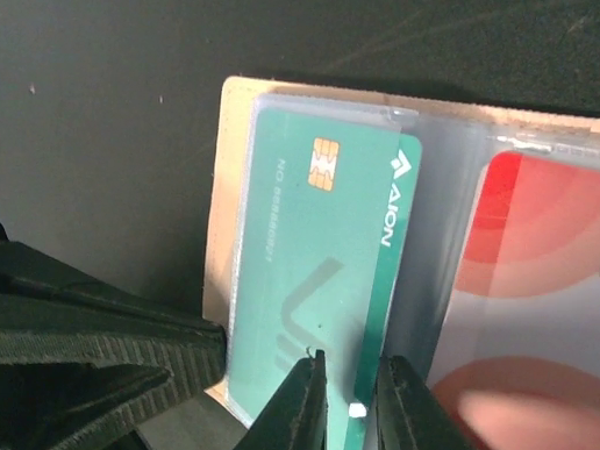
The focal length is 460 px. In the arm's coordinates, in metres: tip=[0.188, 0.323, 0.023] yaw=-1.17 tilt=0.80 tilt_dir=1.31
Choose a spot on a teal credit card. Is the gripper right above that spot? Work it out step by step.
Teal credit card: at (309, 269)
Spot straight below the gripper: (355, 379)
Gap right in the picture ≈ -0.013 m
Gap up in the picture ≈ 0.022 m
Picture right, in the arm's axes = (cos(yaw), sin(yaw)) = (cos(-1.17), sin(-1.17)) = (0.390, -0.921)
Picture up, in the arm's axes = (-sin(yaw), cos(yaw)) = (0.921, 0.390)
Move = gap right × picture right + gap up × picture up = -0.013 × (0.390, -0.921) + 0.022 × (0.921, 0.390) = (0.015, 0.021) m
New position = tip + move = (0.188, 0.323) + (0.015, 0.021) = (0.203, 0.344) m
Length of the move = √(0.015² + 0.021²) = 0.026 m
Lined up (within 0.02 m)? 0.026 ≥ 0.02, so no
